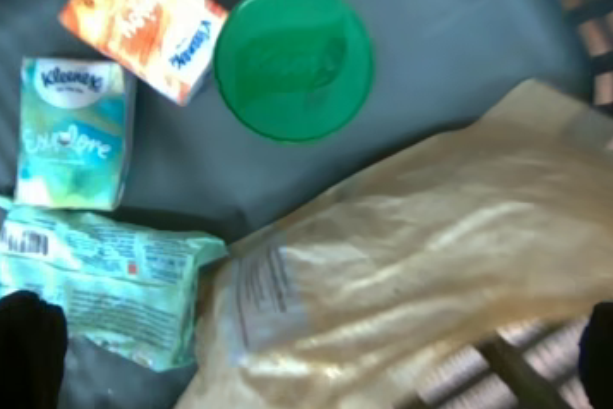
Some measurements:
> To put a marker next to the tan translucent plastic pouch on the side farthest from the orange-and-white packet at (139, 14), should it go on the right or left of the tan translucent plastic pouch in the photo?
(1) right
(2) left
(1) right
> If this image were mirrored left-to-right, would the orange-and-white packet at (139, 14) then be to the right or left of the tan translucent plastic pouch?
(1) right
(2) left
(1) right
